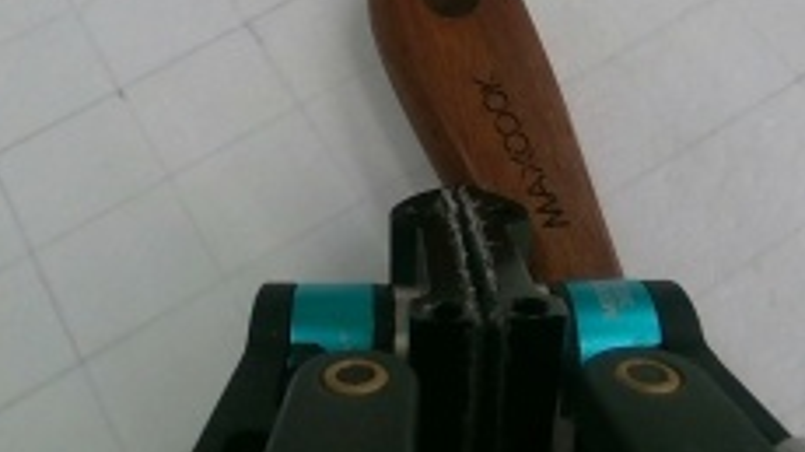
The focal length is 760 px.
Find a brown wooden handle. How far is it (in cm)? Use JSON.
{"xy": [488, 71], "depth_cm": 9.6}
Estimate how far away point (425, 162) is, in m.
0.118
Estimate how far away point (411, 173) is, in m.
0.118
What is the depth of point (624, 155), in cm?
11.7
